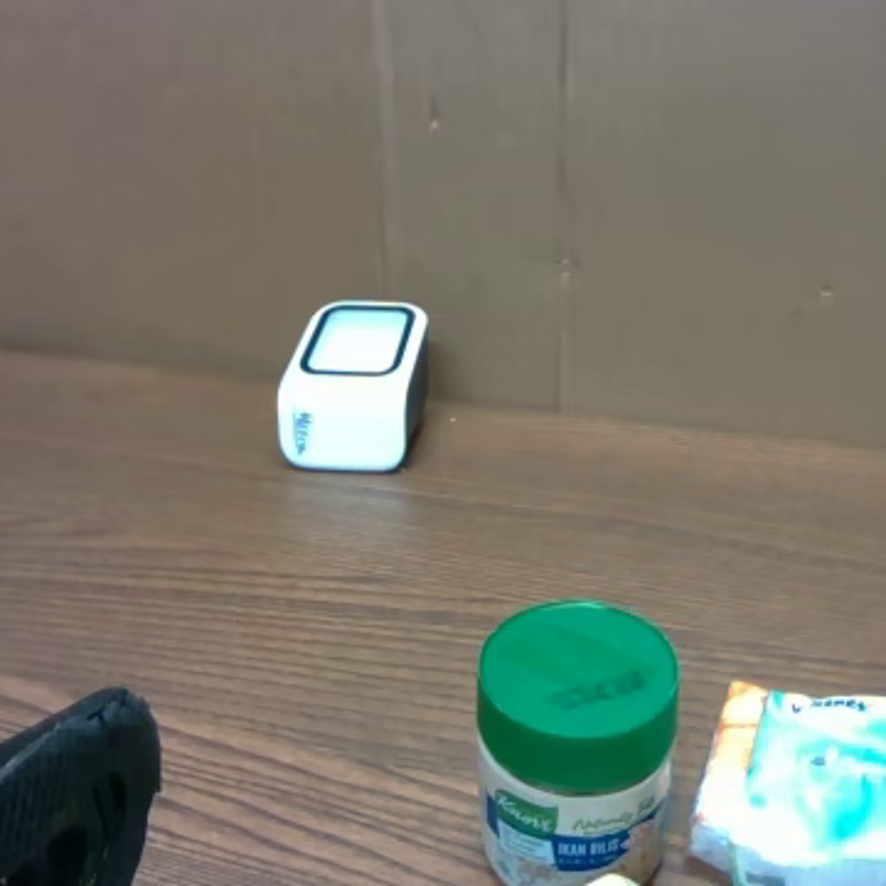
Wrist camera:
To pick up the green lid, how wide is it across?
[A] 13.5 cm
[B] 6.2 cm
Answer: B
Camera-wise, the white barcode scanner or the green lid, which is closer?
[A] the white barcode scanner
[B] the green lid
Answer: B
